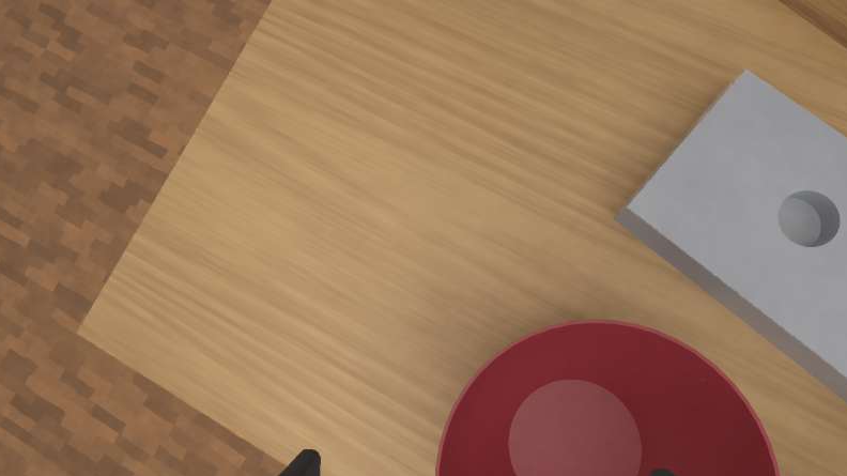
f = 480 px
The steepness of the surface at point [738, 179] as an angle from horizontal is 0°.
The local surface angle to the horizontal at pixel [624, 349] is 64°.
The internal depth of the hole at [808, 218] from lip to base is 1.6cm.
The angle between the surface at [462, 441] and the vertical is 23°.
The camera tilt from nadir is 13°.
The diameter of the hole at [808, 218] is 3.2cm.
